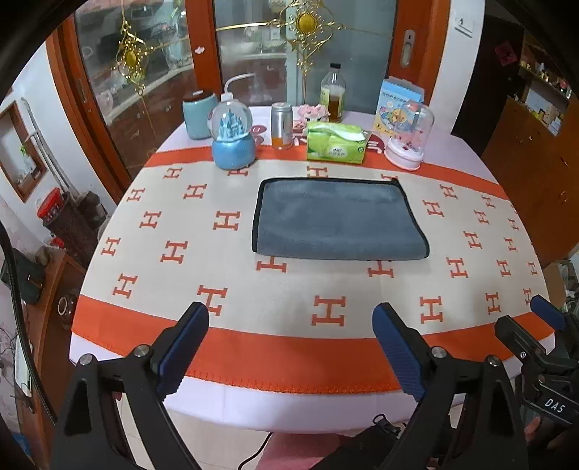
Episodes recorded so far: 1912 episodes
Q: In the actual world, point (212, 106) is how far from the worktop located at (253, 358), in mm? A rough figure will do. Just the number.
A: 607
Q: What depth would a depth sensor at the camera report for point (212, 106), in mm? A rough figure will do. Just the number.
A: 503
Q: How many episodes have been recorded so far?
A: 1912 episodes
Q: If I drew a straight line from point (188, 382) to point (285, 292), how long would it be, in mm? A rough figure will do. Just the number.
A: 195
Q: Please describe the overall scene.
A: A table covered with a white and orange patterned cloth stands in a room, with a dark rectangular mat lying on it. Several containers, a bottle and a green and white box are grouped along the far edge of the table. Behind it are glass panels in reddish-brown frames with gold decorations, and black gripper fingers are visible in the foreground.
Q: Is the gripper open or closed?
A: The gripper is open.
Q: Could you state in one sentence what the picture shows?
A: The picture shows a patterned table with a dark mat and various household items along its far edge, viewed from above a black gripper.
